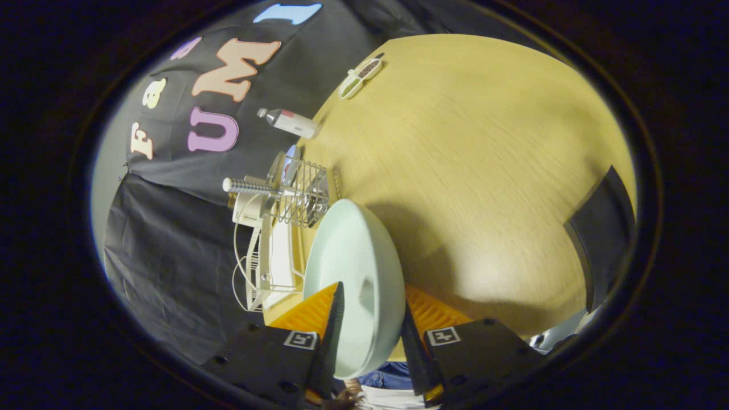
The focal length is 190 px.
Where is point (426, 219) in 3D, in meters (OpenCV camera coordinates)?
(0.046, 0.007, 0.146)

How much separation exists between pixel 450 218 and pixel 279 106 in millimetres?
865

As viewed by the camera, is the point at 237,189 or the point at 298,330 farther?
the point at 237,189

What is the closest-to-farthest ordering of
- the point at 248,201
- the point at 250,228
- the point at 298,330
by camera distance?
the point at 298,330 → the point at 248,201 → the point at 250,228

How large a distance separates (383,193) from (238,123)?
897 mm

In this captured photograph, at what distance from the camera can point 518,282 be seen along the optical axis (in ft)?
0.252

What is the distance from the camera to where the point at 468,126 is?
0.427ft

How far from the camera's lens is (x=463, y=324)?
6.4 cm

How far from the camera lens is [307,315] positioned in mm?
90

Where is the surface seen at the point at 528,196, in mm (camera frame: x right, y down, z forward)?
(101, -12, 86)

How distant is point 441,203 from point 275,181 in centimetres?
16.9

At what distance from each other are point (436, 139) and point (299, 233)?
325 mm

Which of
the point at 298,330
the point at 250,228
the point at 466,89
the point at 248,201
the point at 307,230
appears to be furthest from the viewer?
the point at 250,228

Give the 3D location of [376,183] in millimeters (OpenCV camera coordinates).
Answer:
(7, -38, 211)

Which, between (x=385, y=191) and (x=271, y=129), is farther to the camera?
(x=271, y=129)

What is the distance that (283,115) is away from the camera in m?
0.385

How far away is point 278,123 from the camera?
0.396m

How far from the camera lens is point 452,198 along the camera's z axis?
0.433ft

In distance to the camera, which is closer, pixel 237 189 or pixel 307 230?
pixel 237 189

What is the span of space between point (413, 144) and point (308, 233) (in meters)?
0.256

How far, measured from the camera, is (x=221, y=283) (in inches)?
26.79

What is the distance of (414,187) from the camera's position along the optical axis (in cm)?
16.5

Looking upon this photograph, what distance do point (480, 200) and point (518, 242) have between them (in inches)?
1.72
